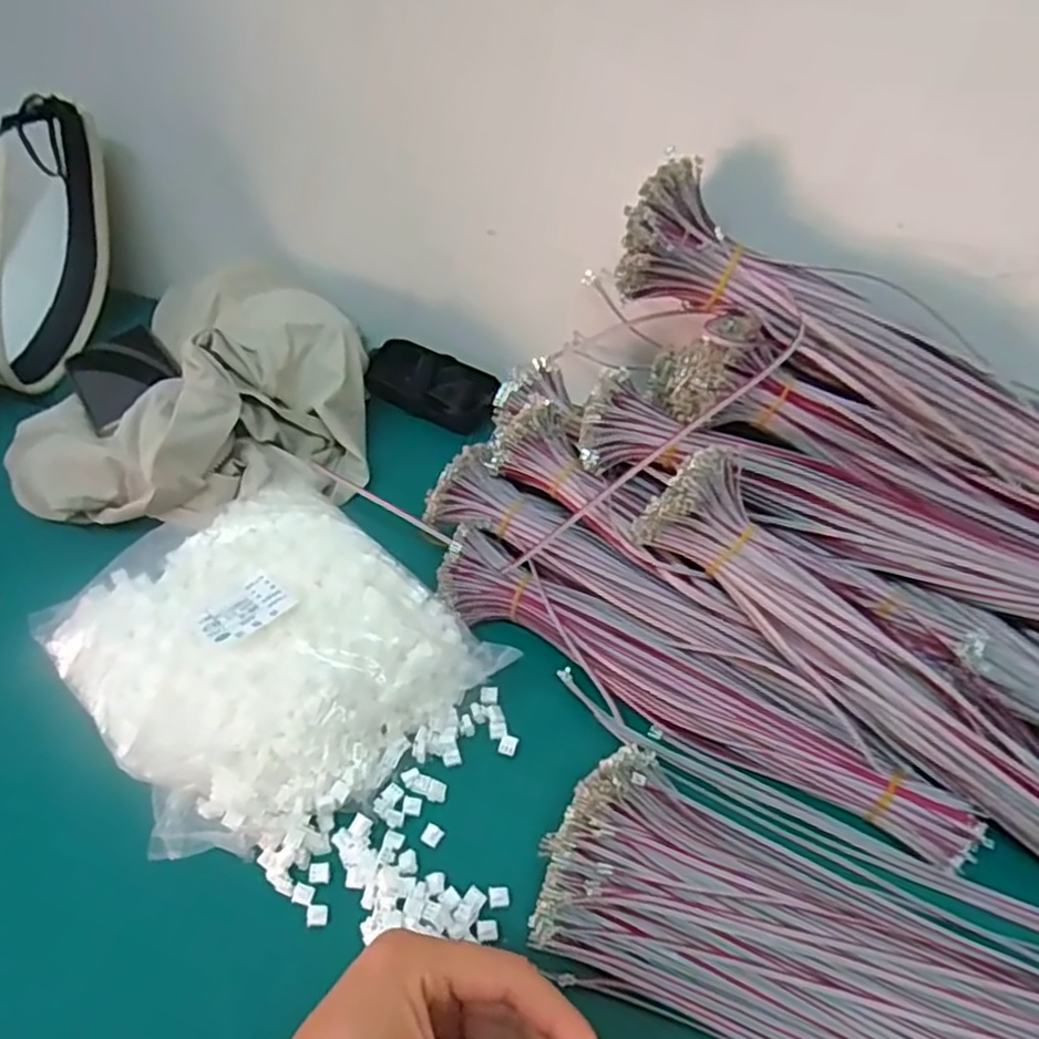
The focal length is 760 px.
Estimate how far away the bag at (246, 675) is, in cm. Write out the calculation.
Endpoints: (152, 843), (516, 651)
True size ≈ 23.1 cm
Size in pixels = √((516 - 152)² + (843 - 651)²) = 412 px
Depth = focal length × true size / size in pixels = 760 × 23.1 / 412 = 42.6 cm
